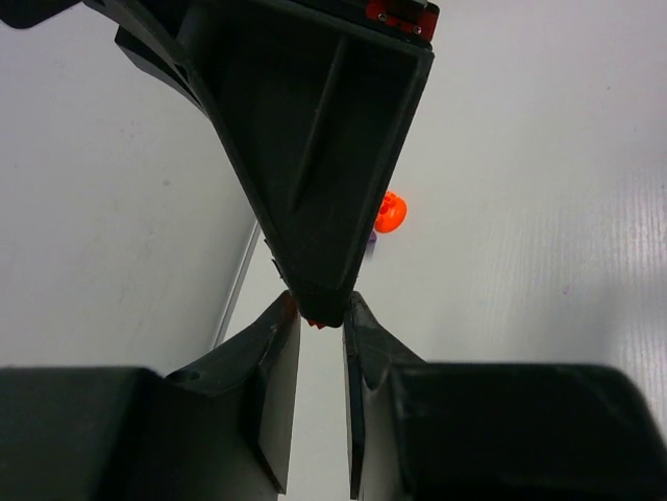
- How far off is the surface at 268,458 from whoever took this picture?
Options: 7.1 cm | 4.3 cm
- 7.1 cm
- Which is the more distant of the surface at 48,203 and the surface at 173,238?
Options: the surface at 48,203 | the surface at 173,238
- the surface at 173,238
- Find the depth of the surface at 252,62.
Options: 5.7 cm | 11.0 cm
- 11.0 cm
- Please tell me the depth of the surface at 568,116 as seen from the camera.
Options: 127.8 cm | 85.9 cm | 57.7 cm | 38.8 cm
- 38.8 cm
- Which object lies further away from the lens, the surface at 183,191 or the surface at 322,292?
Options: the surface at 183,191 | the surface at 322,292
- the surface at 183,191
